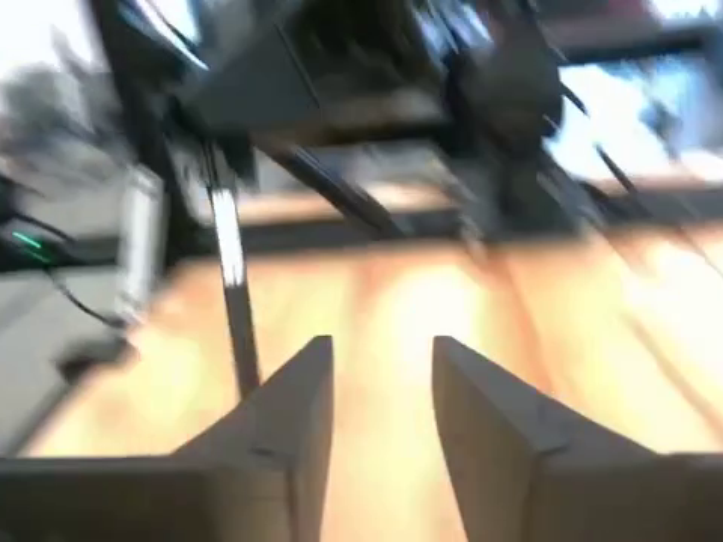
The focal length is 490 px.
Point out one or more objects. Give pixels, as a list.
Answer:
- brush (234, 294)

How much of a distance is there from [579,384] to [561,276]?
0.132m

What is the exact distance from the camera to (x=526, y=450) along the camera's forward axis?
65 millimetres

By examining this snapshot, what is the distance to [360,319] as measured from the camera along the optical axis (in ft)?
1.292

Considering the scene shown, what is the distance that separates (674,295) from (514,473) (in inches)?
14.48

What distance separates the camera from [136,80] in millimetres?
440

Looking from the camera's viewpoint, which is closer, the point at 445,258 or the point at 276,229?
the point at 445,258

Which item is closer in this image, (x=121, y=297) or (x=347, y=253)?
(x=121, y=297)

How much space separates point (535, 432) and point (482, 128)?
422mm

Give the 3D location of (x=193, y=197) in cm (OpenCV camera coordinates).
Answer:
(-18.0, -7.8, 51.4)

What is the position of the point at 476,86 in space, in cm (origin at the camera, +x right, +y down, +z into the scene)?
(9.9, -15.9, 42.5)

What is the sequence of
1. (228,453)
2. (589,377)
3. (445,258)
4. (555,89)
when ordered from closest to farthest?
(228,453) → (589,377) → (555,89) → (445,258)

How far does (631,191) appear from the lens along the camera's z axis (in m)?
0.498

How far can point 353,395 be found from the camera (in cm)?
31.8

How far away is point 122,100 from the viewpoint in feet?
1.461

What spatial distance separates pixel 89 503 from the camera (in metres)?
0.034

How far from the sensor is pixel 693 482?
4.0 centimetres

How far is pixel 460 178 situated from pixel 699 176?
0.244m
